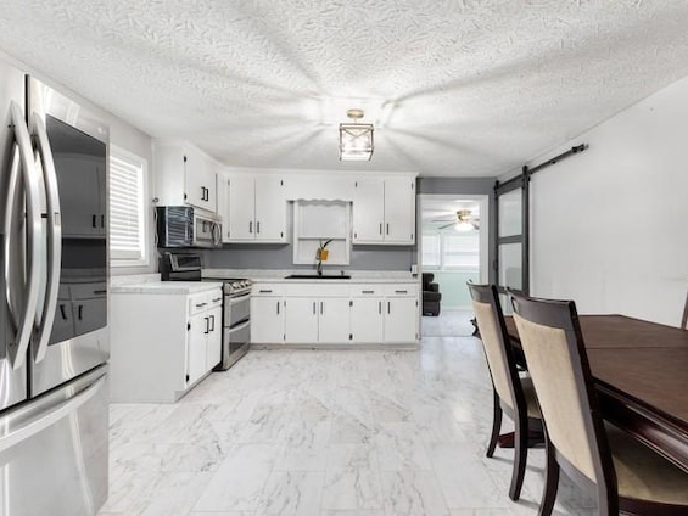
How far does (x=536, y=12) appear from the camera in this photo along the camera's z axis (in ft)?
5.82

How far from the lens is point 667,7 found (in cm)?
173

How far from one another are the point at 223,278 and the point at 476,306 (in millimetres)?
3669

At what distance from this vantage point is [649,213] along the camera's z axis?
271 cm

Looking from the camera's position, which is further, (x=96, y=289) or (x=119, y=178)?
(x=119, y=178)

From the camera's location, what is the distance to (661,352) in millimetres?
1541

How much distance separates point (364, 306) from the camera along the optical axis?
4667 mm

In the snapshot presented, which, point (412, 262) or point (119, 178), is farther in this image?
point (412, 262)

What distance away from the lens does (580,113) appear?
9.90ft

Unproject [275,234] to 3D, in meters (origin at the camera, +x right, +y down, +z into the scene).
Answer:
(-0.88, -0.31, 4.93)

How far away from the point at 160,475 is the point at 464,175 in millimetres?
4776

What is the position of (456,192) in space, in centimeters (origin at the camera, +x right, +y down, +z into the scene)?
(158, -92, 535)

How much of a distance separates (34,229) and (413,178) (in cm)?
441

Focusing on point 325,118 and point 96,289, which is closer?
point 96,289

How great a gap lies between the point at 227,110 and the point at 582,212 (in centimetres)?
322

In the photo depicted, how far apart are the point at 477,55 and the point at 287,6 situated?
1.09 metres

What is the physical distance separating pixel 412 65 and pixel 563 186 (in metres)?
2.36

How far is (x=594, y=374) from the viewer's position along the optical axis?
1.25 metres

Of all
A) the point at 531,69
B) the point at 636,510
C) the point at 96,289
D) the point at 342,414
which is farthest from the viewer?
the point at 342,414

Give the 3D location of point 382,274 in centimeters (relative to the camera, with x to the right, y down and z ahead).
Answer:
(54, 23, 524)

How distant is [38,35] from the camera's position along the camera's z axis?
2024 mm

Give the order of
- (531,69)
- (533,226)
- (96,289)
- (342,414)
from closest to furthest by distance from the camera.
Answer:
(96,289), (531,69), (342,414), (533,226)

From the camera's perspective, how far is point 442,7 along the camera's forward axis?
1747 millimetres
